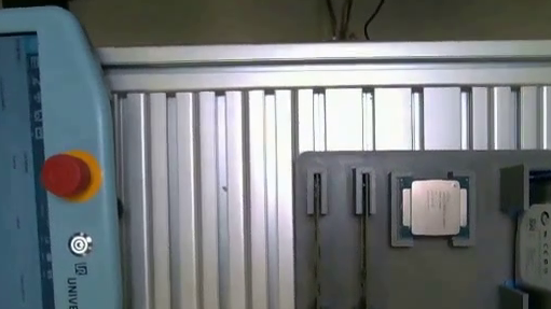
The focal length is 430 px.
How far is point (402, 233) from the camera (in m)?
0.327
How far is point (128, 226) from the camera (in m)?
0.349
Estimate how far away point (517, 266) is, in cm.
32.7
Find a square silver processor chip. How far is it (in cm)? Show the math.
Location: (437, 204)
Edges: (437, 180), (437, 235)
Span in pixels = 235 - 180 = 55 px
Real span: about 4.2 cm
Distance from the camera = focal length * real span / span in pixels = 430 * 4.2 / 55 = 32.8 cm
